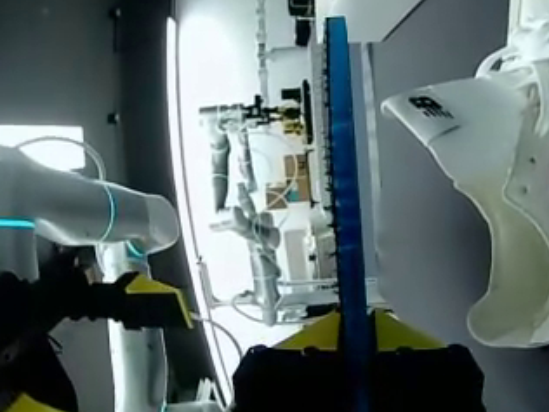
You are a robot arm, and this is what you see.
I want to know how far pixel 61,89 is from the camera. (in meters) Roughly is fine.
approx. 3.35 m
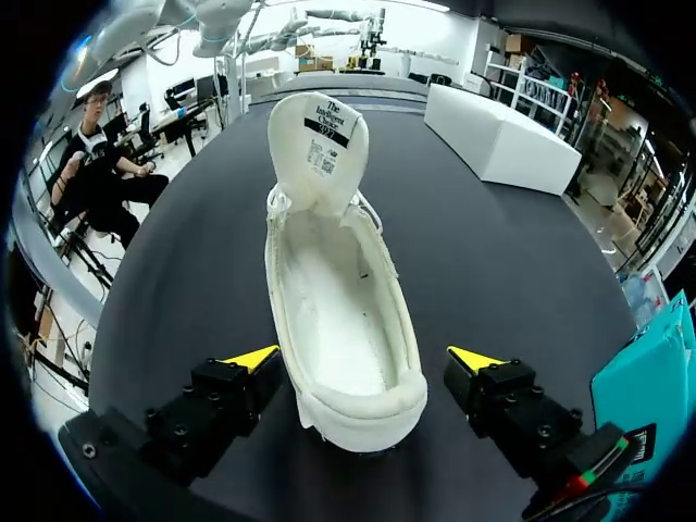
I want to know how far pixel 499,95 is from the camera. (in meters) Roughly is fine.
approx. 2.73 m
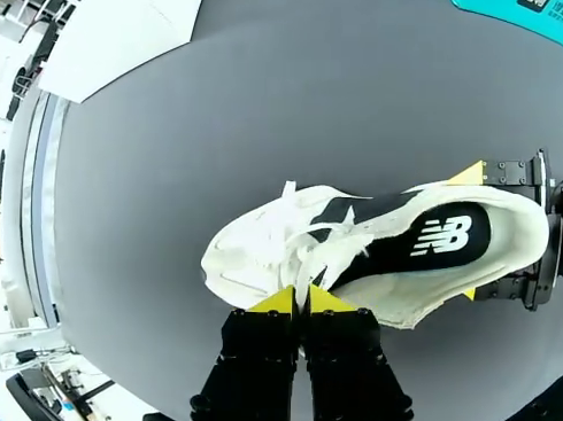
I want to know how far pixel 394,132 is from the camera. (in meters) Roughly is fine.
approx. 0.22 m
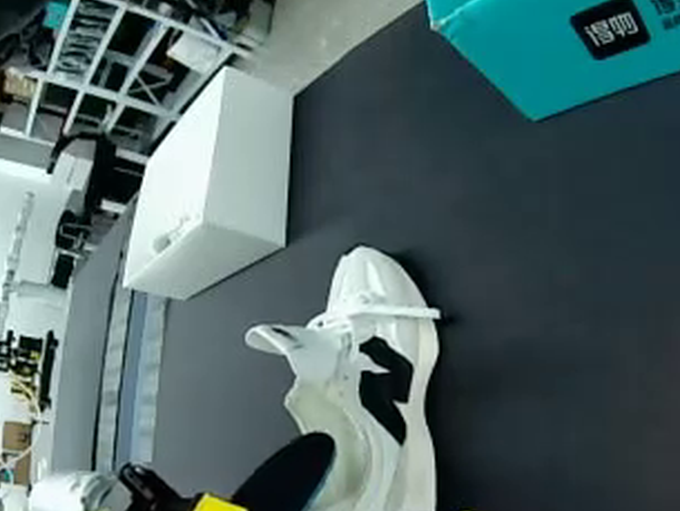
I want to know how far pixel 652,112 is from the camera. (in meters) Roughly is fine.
approx. 0.33 m
